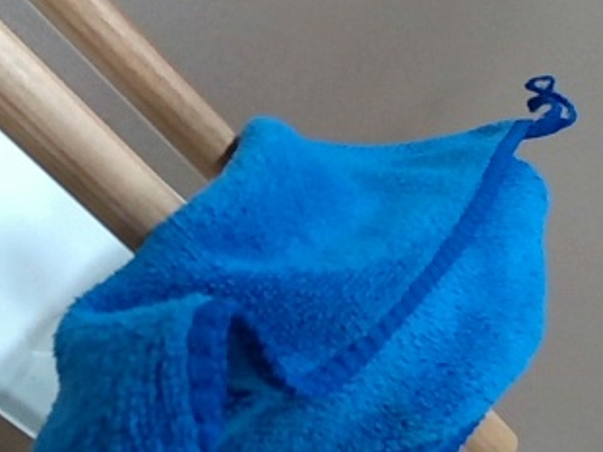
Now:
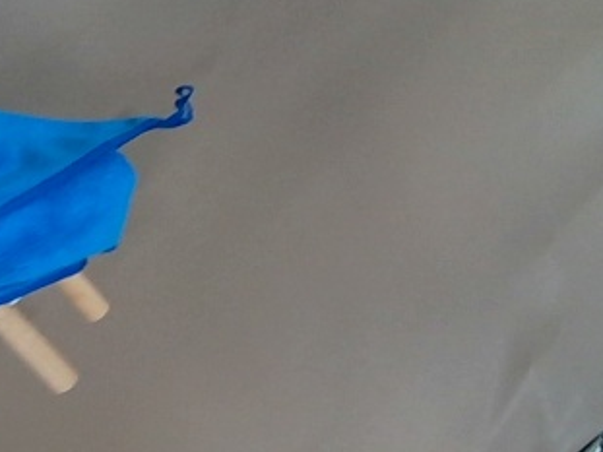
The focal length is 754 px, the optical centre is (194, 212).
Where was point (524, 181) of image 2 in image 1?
out of view
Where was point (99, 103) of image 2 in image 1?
hidden
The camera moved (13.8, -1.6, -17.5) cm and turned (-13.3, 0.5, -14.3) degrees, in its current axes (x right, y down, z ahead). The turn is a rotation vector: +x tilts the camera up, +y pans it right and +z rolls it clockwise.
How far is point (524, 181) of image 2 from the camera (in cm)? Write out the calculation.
Same point in image 1: out of view, so can't triangulate
Estimated depth: about 77.2 cm
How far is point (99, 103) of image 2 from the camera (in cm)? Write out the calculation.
Same point in image 1: hidden, so can't triangulate
Estimated depth: about 51.5 cm
